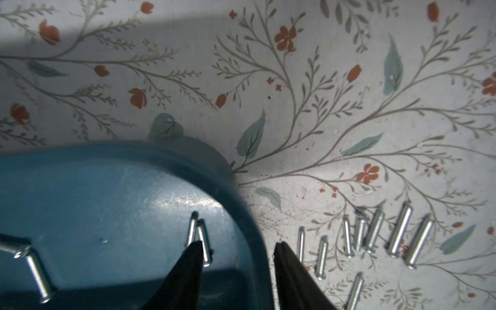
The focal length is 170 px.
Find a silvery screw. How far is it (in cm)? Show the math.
Pixel: (372, 234)
Edges: (368, 252), (380, 208)
Apparent size = √((380 - 368)² + (252 - 208)²) = 46 px
True size ≈ 3.5 cm
Depth = focal length · true size / apparent size = 170 · 3.5 / 46 = 12.9 cm
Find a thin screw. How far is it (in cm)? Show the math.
Pixel: (398, 231)
Edges: (391, 256), (408, 203)
Apparent size = √((408 - 391)² + (256 - 203)²) = 56 px
True size ≈ 4.5 cm
Depth = focal length · true size / apparent size = 170 · 4.5 / 56 = 13.7 cm
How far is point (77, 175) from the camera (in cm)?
12.1
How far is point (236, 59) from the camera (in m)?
0.106
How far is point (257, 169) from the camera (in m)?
0.127
